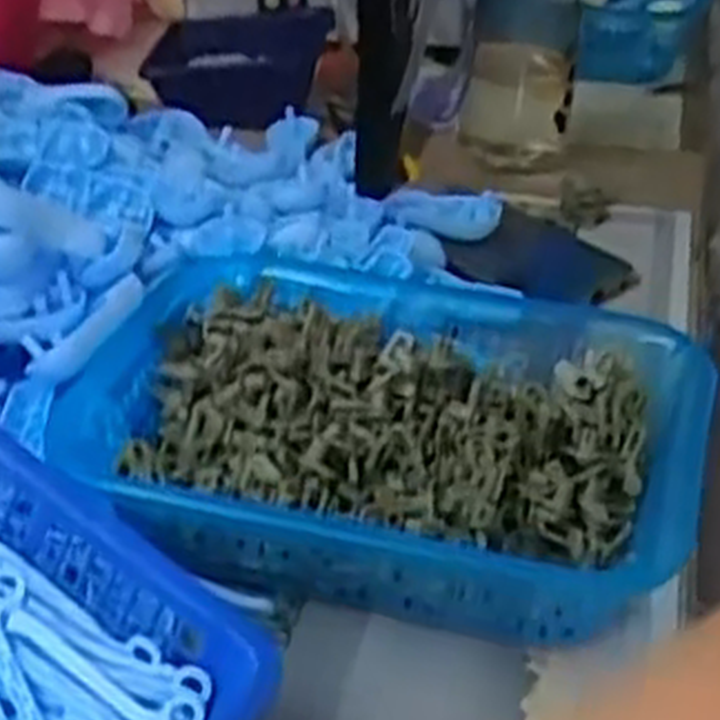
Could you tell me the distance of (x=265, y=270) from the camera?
2.052ft

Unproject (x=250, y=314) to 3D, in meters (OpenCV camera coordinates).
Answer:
(-0.051, -0.021, 0.598)

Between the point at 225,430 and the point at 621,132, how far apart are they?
0.450 meters

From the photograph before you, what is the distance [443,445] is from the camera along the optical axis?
565mm

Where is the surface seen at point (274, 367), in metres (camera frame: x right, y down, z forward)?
(-0.039, 0.004, 0.585)

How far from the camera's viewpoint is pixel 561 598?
458 mm

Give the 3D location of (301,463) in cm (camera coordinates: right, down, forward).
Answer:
(-2.5, 4.4, 54.3)

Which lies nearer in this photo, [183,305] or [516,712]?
[516,712]

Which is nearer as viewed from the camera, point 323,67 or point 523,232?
point 523,232

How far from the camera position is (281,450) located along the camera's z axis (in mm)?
554

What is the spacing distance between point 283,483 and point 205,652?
0.113 m

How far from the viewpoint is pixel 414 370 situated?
0.584 m

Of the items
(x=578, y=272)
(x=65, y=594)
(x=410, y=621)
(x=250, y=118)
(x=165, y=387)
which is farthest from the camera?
(x=250, y=118)

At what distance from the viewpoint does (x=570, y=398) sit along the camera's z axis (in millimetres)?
570

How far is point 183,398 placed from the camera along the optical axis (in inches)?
22.51

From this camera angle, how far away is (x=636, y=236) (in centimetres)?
78.1

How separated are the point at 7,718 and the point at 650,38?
73.5 cm

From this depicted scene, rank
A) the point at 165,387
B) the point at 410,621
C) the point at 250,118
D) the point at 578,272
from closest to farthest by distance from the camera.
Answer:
the point at 410,621, the point at 165,387, the point at 578,272, the point at 250,118

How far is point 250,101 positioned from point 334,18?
10.1cm

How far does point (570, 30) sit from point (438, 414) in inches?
17.28

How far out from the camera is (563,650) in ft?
1.610

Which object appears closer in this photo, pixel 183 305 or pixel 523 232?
pixel 183 305

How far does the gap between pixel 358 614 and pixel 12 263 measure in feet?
0.710
